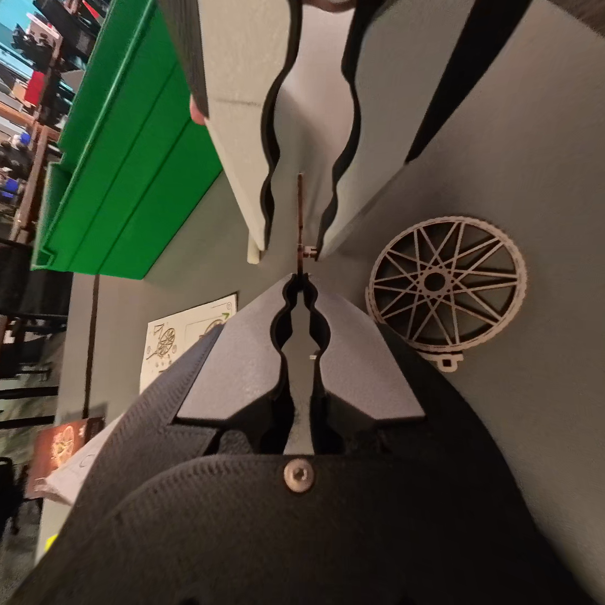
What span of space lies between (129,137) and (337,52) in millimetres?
183

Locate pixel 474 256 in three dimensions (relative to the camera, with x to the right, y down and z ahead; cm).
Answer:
(8.0, -2.1, 11.8)

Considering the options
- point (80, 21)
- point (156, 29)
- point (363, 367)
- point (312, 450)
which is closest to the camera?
point (363, 367)

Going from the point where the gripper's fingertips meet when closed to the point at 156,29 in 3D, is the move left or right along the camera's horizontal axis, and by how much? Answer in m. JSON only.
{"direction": "left", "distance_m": 0.097}

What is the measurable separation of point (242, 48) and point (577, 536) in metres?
0.19

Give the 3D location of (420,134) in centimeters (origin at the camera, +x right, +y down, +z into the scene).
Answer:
(3.9, -5.6, 8.5)

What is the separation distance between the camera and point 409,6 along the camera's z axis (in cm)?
6.4

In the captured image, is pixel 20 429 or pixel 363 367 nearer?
pixel 363 367

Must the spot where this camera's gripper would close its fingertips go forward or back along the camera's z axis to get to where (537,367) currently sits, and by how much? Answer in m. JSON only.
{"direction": "back", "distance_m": 0.054}

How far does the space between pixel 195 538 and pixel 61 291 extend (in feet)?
7.47

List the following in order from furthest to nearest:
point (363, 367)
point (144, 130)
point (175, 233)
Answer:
point (175, 233), point (144, 130), point (363, 367)

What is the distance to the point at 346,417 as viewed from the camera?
0.224 feet

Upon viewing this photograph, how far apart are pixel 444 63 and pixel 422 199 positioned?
0.239 ft

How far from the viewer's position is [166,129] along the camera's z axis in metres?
0.22

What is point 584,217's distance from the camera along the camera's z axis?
98 mm

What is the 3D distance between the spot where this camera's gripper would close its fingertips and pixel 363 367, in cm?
8.4

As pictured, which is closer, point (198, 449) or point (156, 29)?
point (198, 449)

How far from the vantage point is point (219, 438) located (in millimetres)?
60

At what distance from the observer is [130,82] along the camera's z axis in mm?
184

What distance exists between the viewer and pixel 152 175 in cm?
24.4

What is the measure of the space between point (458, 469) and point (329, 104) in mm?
235

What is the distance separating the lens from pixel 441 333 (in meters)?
0.12

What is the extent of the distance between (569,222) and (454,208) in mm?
43

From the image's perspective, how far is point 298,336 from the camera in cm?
17.0

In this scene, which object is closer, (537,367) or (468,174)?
(537,367)

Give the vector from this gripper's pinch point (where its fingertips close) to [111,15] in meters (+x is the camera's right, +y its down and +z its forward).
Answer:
(-0.213, -0.304, 0.130)

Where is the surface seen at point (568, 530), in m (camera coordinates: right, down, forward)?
(0.090, 0.077, 0.086)
